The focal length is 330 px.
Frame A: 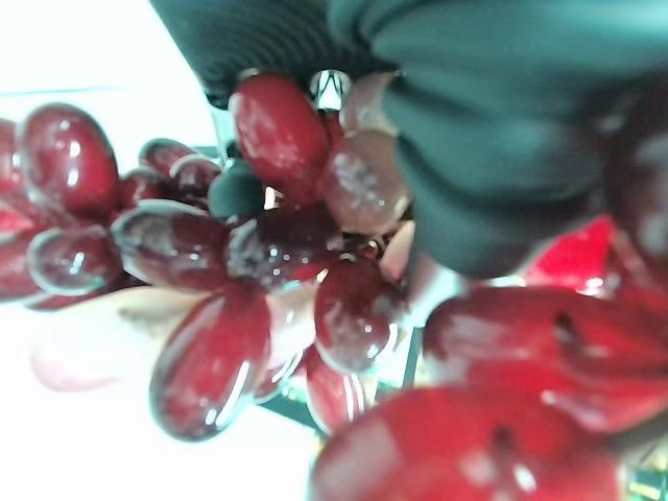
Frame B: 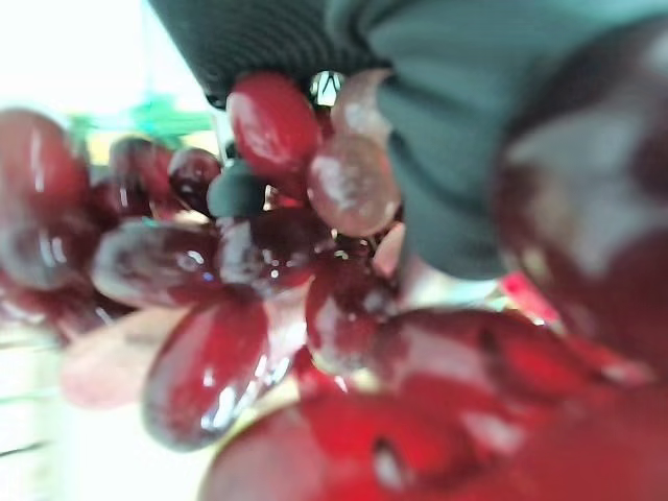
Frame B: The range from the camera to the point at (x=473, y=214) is 6.8 cm.
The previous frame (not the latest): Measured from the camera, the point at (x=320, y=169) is 9.1 cm away.
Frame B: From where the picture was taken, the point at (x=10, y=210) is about 8.9 cm away.
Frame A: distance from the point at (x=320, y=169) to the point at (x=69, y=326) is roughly 7.7 cm
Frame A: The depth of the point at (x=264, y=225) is 8.5 cm.
